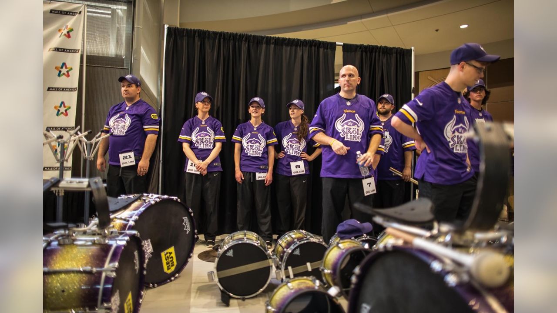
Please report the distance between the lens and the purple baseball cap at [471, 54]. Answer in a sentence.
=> The purple baseball cap at [471, 54] appears at a camera distance of 6 feet.
